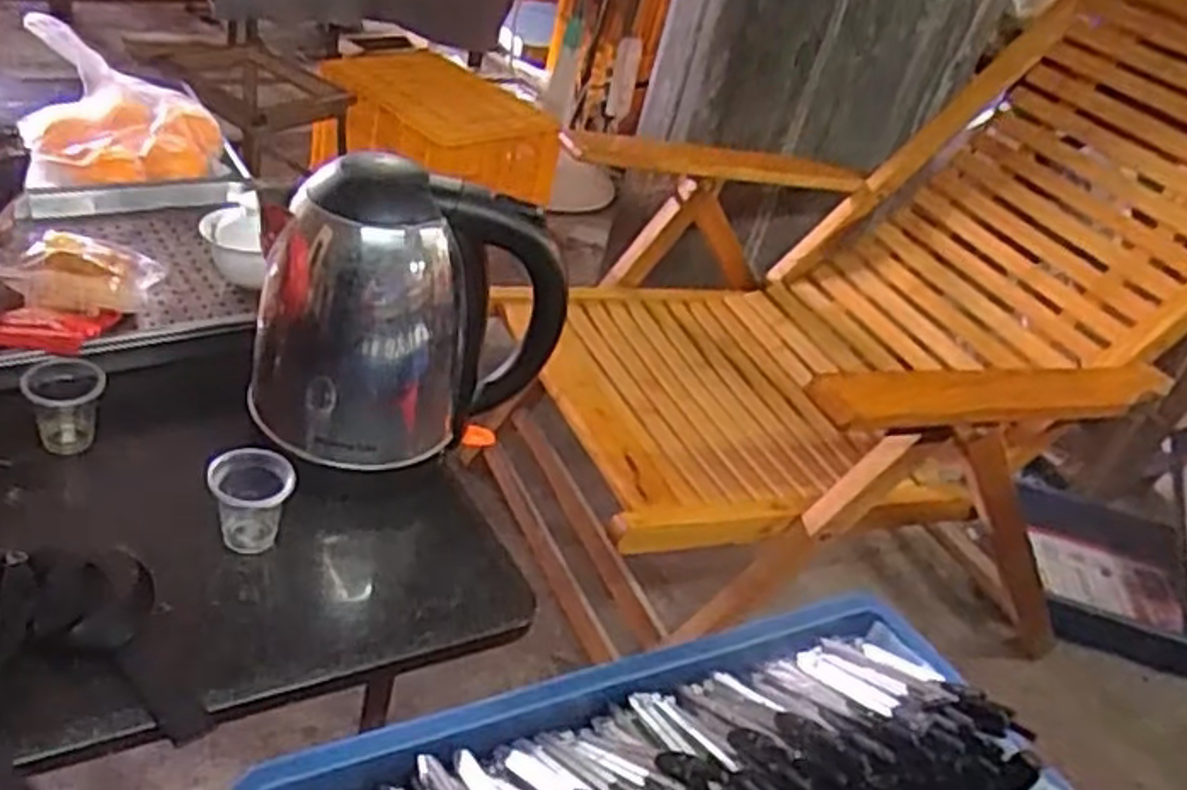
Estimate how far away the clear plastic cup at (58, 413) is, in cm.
69.8
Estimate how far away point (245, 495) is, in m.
0.623
